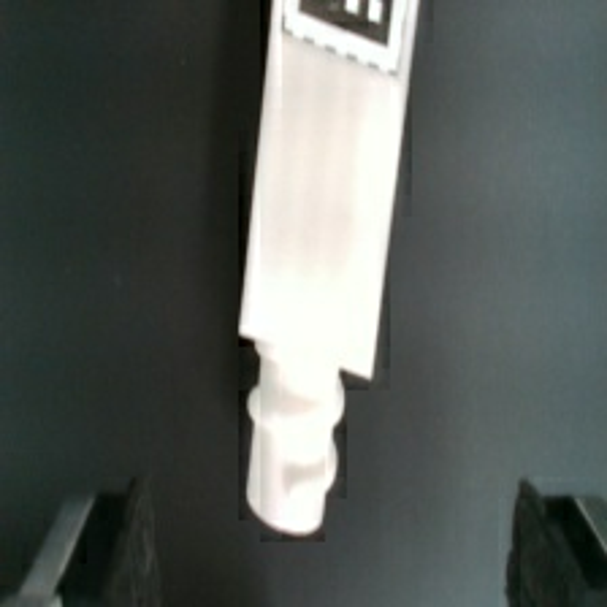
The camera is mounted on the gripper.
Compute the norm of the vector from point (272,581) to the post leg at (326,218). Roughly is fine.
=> 7 centimeters
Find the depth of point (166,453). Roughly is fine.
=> 13 centimeters
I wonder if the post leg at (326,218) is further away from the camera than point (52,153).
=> no
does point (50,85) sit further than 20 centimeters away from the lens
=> no
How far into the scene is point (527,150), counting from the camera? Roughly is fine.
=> 13 centimeters
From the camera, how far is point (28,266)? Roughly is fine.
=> 12 centimeters
